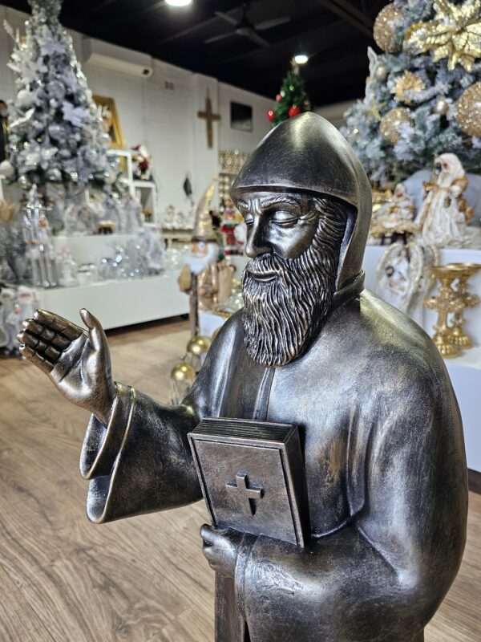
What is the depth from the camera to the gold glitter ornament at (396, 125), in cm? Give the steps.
Edge pixels: (407, 110), (382, 137)
Real size across the line of sight: about 20.1 cm
Size in pixels = sqrt((407 - 382)^2 + (137 - 110)^2) = 37 px
Focal length: about 460 px
Distance from the camera = focal length * real size / size in pixels = 460 * 20.1 / 37 = 249.9 cm
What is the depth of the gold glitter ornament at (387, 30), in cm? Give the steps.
Edge pixels: (390, 2), (385, 52)
Real size across the line of sight: about 27.1 cm
Size in pixels = sqrt((390 - 385)^2 + (52 - 2)^2) = 50 px
Distance from the camera = focal length * real size / size in pixels = 460 * 27.1 / 50 = 249.3 cm
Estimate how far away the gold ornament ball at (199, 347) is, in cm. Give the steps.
Edge pixels: (202, 336), (193, 355)
Real size across the line of sight: about 10.8 cm
Size in pixels = sqrt((202 - 193)^2 + (355 - 336)^2) = 21 px
Distance from the camera = focal length * real size / size in pixels = 460 * 10.8 / 21 = 236.6 cm
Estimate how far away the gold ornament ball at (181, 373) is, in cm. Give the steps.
Edge pixels: (170, 372), (195, 372)
Real size across the line of sight: about 12.0 cm
Size in pixels = 195 - 170 = 25 px
Distance from the camera = focal length * real size / size in pixels = 460 * 12.0 / 25 = 220.8 cm
